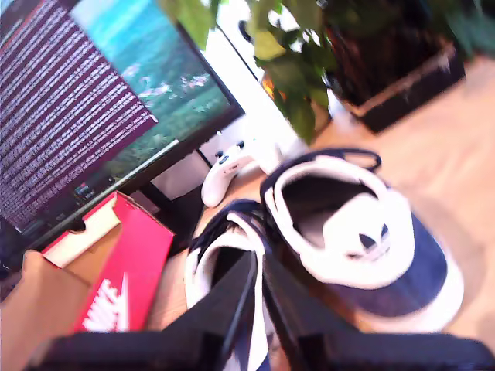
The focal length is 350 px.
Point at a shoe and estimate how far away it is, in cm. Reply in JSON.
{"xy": [353, 231], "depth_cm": 19.3}
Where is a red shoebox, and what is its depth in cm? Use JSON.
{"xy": [66, 280], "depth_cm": 59.8}
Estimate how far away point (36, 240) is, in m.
0.62
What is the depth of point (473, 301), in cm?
21.5
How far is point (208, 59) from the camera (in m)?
0.42
